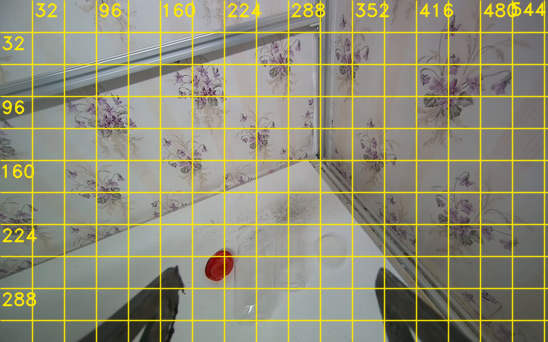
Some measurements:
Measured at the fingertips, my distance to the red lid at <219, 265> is 41 centimeters.
